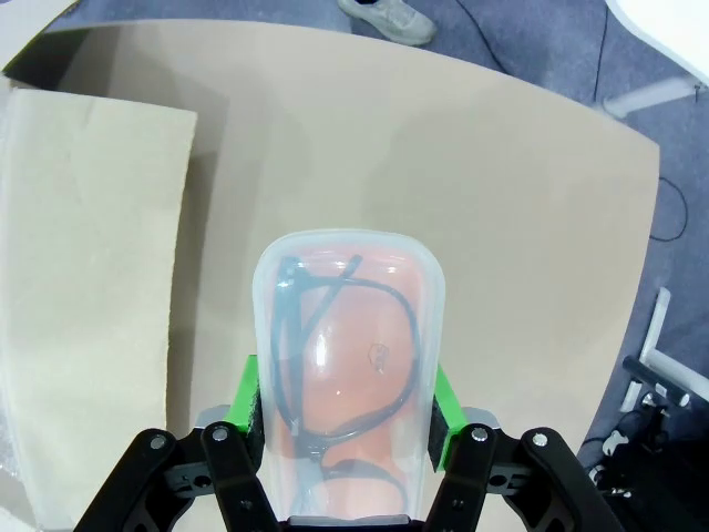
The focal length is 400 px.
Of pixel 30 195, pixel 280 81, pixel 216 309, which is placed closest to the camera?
pixel 30 195

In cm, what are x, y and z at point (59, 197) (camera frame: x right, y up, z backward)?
(-17.9, 4.6, -19.3)

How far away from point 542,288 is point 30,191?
0.358 meters

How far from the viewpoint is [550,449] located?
92 mm

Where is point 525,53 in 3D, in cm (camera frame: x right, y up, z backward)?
(51.5, 66.4, -100.9)

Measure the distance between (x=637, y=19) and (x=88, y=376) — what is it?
54.1 cm

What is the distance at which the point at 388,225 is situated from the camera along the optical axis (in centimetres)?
27.3

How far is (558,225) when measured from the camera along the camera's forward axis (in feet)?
0.899

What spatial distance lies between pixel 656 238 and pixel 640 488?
0.865m

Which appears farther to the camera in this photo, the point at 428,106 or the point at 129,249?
the point at 428,106

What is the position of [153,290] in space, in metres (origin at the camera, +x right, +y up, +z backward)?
(-0.132, -0.011, -0.240)

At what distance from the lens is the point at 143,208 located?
0.225 m

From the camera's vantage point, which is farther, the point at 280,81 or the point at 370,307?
the point at 280,81

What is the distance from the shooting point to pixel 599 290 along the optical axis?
0.929 ft

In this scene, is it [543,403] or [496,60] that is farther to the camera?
[496,60]

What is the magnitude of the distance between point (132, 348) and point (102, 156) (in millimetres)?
127

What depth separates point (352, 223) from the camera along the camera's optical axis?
27.2 cm

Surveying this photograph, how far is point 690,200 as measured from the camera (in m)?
1.098

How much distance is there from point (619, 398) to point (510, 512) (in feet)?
4.092

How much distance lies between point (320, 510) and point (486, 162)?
0.784ft

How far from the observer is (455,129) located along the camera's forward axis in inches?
10.30

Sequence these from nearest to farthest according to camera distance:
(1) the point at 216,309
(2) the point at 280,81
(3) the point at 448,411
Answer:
(3) the point at 448,411 → (2) the point at 280,81 → (1) the point at 216,309

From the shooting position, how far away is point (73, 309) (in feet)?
0.696
